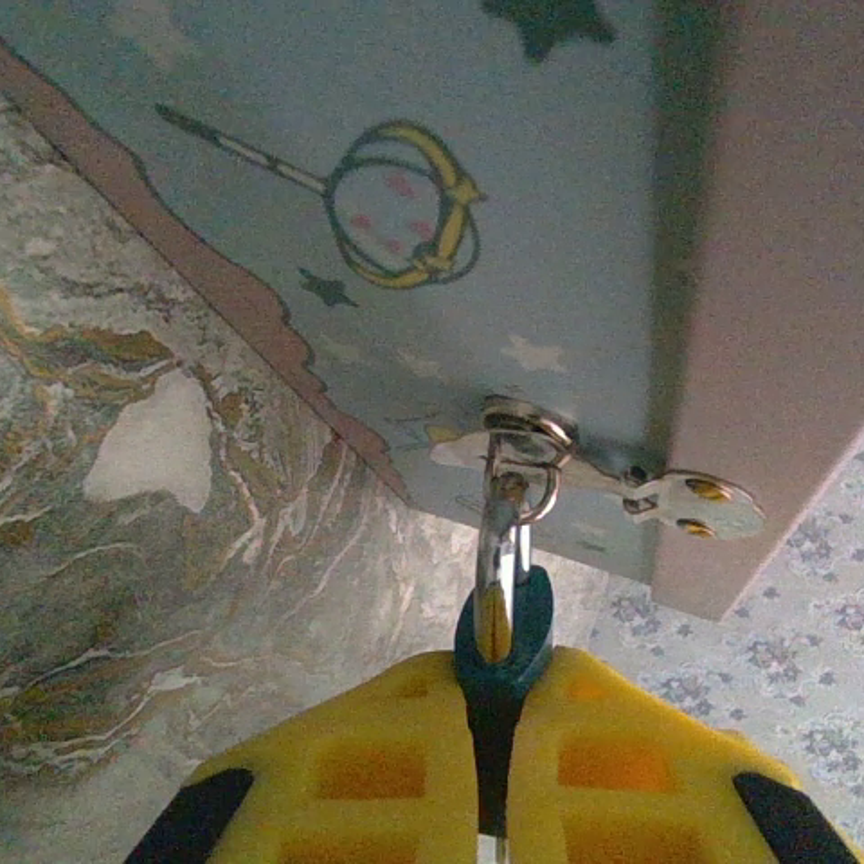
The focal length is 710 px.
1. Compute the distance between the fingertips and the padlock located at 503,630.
0.017 m
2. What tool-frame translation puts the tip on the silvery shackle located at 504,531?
right by 0.002 m, up by 0.026 m and back by 0.000 m
